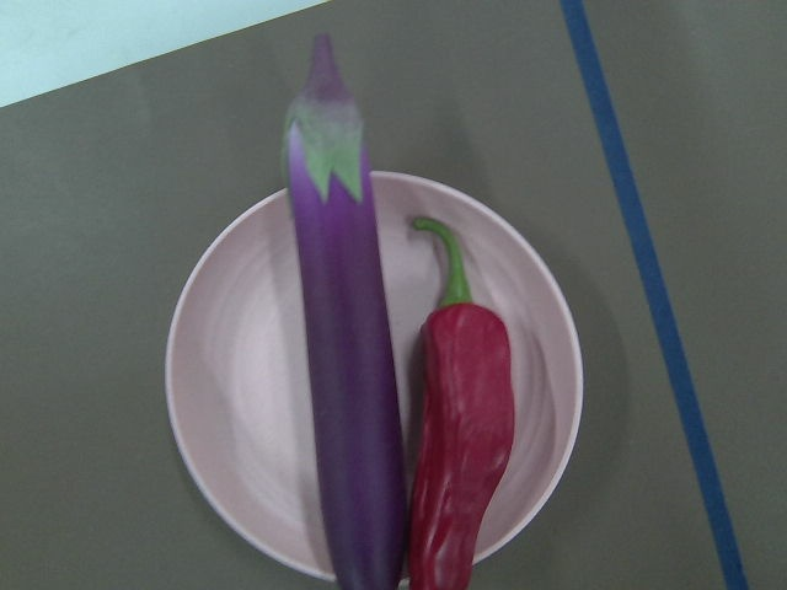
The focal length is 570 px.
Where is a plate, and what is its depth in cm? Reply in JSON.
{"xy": [246, 369], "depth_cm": 29.7}
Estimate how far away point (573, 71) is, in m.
0.285
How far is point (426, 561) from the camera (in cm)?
26.3
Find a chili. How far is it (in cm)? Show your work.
Location: (465, 454)
Opposite edges: (424, 403), (513, 405)
Size in the image = √((513 − 424)² + (405 − 403)²) = 89 px
Physical size ≈ 4.2 cm
Depth = focal length × physical size / size in the image = 570 × 4.2 / 89 = 26.9 cm
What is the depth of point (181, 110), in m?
0.308
